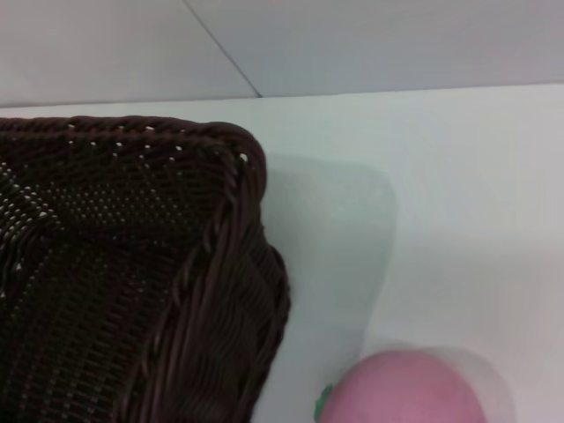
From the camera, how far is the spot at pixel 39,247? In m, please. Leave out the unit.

0.395

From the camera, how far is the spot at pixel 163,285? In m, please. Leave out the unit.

0.330

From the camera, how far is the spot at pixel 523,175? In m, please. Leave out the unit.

0.261

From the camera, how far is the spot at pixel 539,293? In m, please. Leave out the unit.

0.230

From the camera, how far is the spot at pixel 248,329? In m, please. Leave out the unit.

0.244

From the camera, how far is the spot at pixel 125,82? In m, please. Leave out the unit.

0.437

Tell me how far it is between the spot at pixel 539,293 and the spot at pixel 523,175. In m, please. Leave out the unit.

0.061

